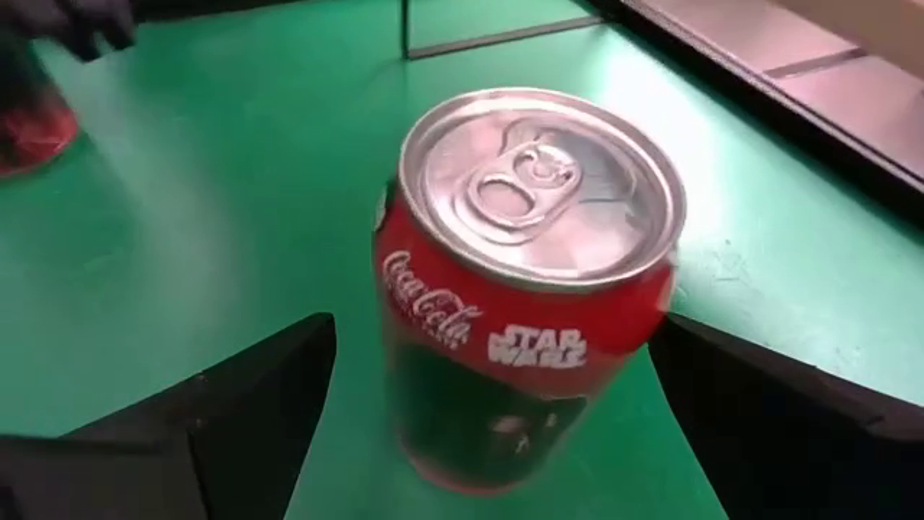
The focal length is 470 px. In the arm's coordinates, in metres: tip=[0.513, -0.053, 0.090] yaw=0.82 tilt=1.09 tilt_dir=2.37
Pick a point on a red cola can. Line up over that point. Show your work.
Red cola can: at (530, 223)
Where the gripper would land: (504, 334)
Gap right in the image ≈ 0.001 m
Gap up in the image ≈ 0.001 m
Image right, in the arm's axes = (cos(yaw), sin(yaw)) = (cos(0.82), sin(0.82)) = (0.682, 0.731)
Image up, in the arm's axes = (-sin(yaw), cos(yaw)) = (-0.731, 0.682)
Move = gap right * image right + gap up * image up = 0.001 * (0.682, 0.731) + 0.001 * (-0.731, 0.682) = (0.000, 0.001) m
Goal = tip + move = (0.513, -0.053) + (0.000, 0.001) = (0.513, -0.052) m
Length of the move = sqrt(0.000^2 + 0.001^2) = 0.001 m
Lined up before the move (within 0.02 m)? 0.001 < 0.02, so yes
